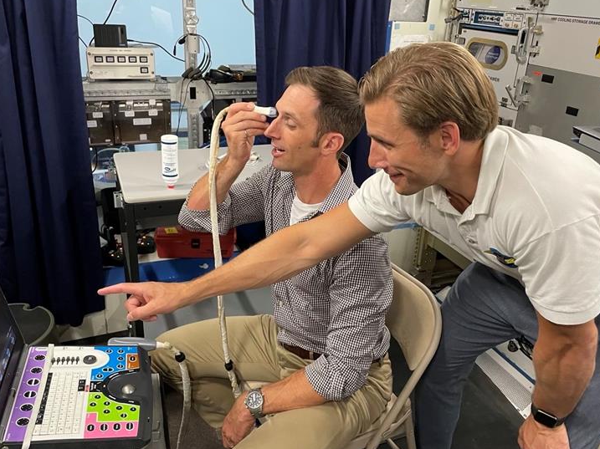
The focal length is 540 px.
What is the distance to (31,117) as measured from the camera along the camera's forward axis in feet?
6.88

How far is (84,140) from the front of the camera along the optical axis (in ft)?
7.32

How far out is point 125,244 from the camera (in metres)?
2.01

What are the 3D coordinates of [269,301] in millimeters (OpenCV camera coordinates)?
(-136, 348, 2434)

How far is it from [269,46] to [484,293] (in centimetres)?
153

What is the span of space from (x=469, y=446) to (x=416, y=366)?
912 mm

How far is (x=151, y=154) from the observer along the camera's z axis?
91.1 inches

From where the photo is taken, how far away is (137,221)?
1.95m

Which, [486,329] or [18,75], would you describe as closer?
[486,329]

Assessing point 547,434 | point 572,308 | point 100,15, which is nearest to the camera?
point 572,308

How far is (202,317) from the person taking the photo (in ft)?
7.47

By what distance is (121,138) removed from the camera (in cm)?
244

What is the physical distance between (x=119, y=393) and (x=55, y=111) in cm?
144

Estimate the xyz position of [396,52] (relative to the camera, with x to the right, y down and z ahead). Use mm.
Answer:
(198, -354, 1090)

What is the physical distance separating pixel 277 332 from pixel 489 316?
621 mm

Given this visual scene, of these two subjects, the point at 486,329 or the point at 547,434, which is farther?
the point at 486,329

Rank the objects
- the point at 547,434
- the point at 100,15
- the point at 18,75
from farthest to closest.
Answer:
1. the point at 100,15
2. the point at 18,75
3. the point at 547,434

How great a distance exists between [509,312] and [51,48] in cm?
188

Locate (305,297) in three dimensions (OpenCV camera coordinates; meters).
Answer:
(0.02, 0.20, 1.45)

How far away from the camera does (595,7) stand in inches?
78.6

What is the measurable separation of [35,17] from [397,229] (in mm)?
2058

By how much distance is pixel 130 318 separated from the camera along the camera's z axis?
1.19 m

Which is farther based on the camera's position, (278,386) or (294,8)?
(294,8)
